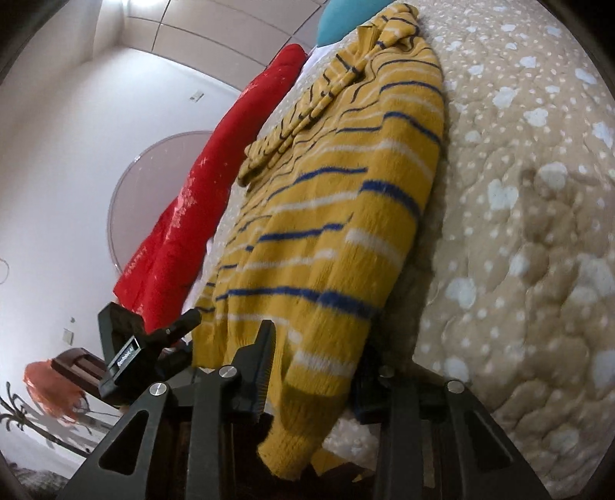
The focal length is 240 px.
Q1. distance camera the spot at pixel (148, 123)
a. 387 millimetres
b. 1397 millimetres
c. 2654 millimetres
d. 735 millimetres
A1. b

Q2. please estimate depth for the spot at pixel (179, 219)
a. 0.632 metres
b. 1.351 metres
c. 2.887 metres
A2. a

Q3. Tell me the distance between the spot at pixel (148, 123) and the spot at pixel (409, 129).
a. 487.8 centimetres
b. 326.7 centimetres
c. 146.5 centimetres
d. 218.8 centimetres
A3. d

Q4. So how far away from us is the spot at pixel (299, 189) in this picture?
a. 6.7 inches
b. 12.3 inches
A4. a

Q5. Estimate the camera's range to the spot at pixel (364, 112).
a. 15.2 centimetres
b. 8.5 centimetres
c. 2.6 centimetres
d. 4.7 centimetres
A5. a

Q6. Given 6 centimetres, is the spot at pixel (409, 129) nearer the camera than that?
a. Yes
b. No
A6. b

